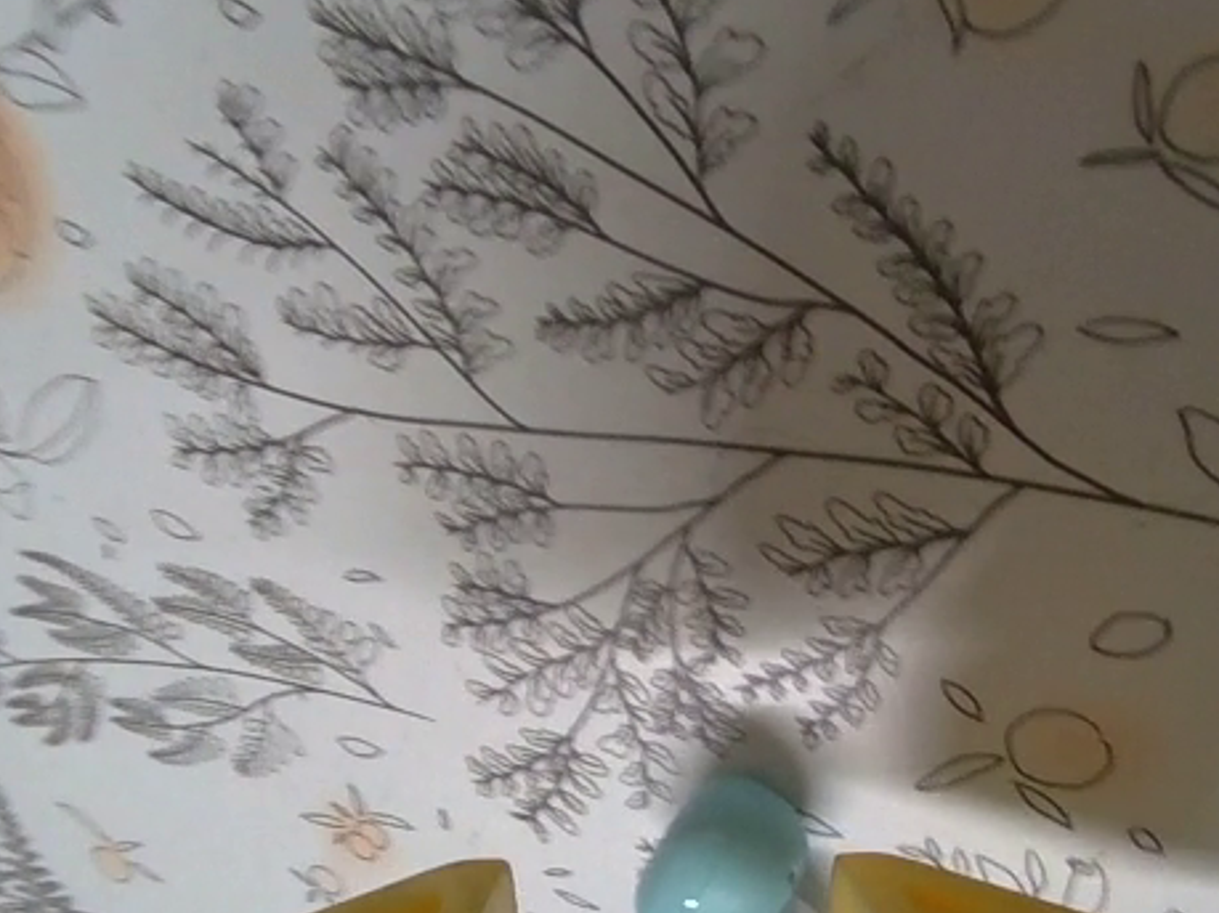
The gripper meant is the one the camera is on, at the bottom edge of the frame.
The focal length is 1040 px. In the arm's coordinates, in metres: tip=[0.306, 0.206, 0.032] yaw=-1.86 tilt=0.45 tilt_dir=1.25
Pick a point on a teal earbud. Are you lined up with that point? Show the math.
Teal earbud: pixel (723, 871)
Where the gripper would land: (720, 827)
Error right in the image ≈ 0.002 m
Error up in the image ≈ -0.004 m
Image right, in the arm's axes = (cos(yaw), sin(yaw)) = (cos(-1.86), sin(-1.86)) = (-0.285, -0.958)
Image up, in the arm's axes = (-sin(yaw), cos(yaw)) = (0.958, -0.285)
Move = error right × image right + error up × image up = 0.002 × (-0.285, -0.958) + (-0.004) × (0.958, -0.285) = (-0.004, -0.001) m
Goal = tip + move = (0.306, 0.206) + (-0.004, -0.001) = (0.302, 0.205) m
Length of the move = √((-0.004)² + (-0.001)²) = 0.004 m
Lined up (within 0.02 m)? 0.004 < 0.02, so yes
